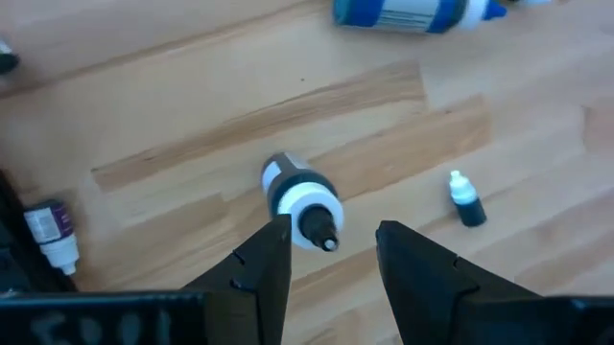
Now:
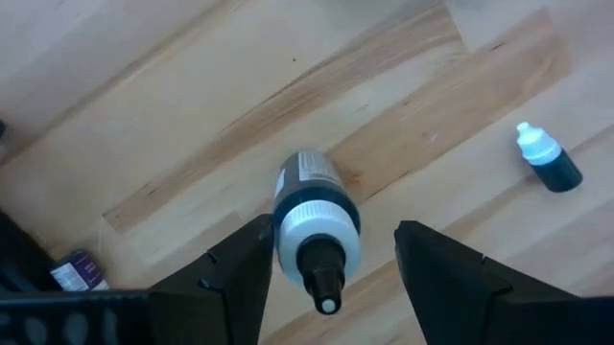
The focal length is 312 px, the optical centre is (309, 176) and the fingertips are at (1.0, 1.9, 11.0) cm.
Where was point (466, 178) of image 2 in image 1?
[408, 205]
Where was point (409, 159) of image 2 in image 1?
[369, 180]
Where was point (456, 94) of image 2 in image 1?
[413, 138]
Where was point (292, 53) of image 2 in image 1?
[302, 74]
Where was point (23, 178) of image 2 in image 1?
[19, 118]
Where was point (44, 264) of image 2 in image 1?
[15, 206]
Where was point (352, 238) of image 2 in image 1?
[339, 210]
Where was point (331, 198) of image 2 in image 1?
[323, 184]
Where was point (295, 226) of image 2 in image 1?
[299, 197]
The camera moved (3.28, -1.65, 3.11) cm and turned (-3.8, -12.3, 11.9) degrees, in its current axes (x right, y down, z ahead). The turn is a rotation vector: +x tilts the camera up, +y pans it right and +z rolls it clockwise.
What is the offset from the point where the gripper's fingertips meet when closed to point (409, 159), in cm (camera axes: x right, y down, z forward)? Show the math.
Match in image 1: (369, 180)
Lens distortion: small
With the camera's turn undone = (369, 180) rotated by (3.8, 12.3, -11.9) degrees = (440, 138)
Shift in x = 440 − 409 = 31 px
Pixels from centre = 440 − 309 = 131 px
Depth = (focal length × move right − pixels from centre × move ahead) / shift = (312 × 3.28 − 131 × 3.11) / 31 = (1023.36 − 407.41) / 31 = 615.95 / 31 = 19.9 cm
Right of the camera = (x − centre x) × depth / focal length = (409 − 309) × 19.9 / 312 = 6.4 cm
Down from the camera = (y − centre y) × depth / focal length = (159 − 176) × 19.9 / 312 = -1.1 cm
From the fingertips = (right, down, depth) − fingertips = (6.4, -1.1, 19.9) − (1.0, 1.9, 11.0) = (5.4, -3.0, 8.9) cm
Between the fingers? no
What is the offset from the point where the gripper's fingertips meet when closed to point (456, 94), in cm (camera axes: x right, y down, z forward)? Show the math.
Match in image 1: (413, 138)
Lens distortion: small
With the camera's turn undone = (413, 138) rotated by (3.8, 12.3, -11.9) degrees = (482, 81)
Shift in x = 482 − 456 = 26 px
Pixels from centre = 482 − 309 = 173 px
Depth = (focal length × move right − pixels from centre × move ahead) / shift = (312 × 3.28 − 173 × 3.11) / 26 = (1023.36 − 538.03) / 26 = 485.33 / 26 = 18.7 cm
Right of the camera = (x − centre x) × depth / focal length = (456 − 309) × 18.7 / 312 = 8.8 cm
Down from the camera = (y − centre y) × depth / focal length = (94 − 176) × 18.7 / 312 = -4.9 cm
From the fingertips = (right, down, depth) − fingertips = (8.8, -4.9, 18.7) − (1.0, 1.9, 11.0) = (7.8, -6.8, 7.7) cm
Between the fingers? no
